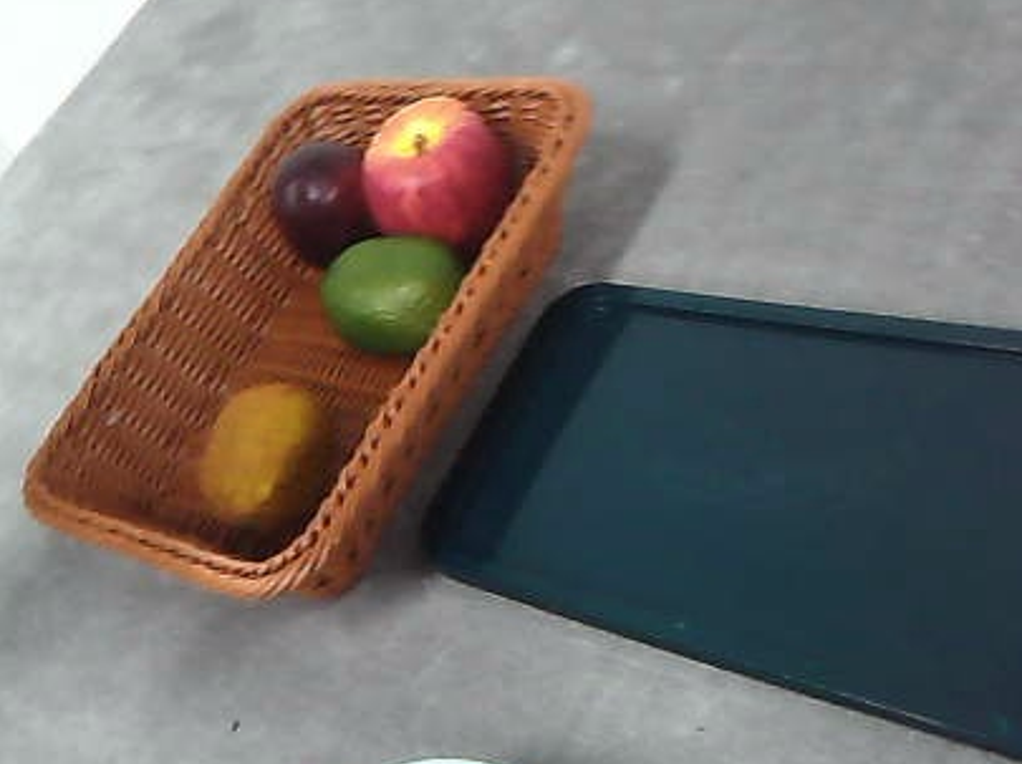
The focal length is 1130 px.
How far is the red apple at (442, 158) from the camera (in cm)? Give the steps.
Physical size ≈ 6.2 cm
Edges: (424, 232), (456, 102)
Apparent size = √((456 − 424)² + (232 − 102)²) = 134 px
Depth = focal length × physical size / apparent size = 1130 × 6.2 / 134 = 52.3 cm
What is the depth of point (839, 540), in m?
0.419
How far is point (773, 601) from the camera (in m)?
0.417
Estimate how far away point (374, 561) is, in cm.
51.3
